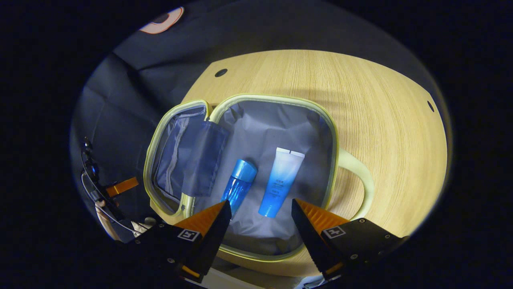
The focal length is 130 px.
1. distance the suitcase near [256, 120] and the blue bottle near [238, 185]
Measure in metres. Just the number.
0.149
2. How wide is the tube near [281, 181] where the fingers would close on it in metres? Just the number.
0.039
3. Tell me the distance from the viewpoint to the blue bottle near [238, 185]. Measure in metres. Just the number.
0.206
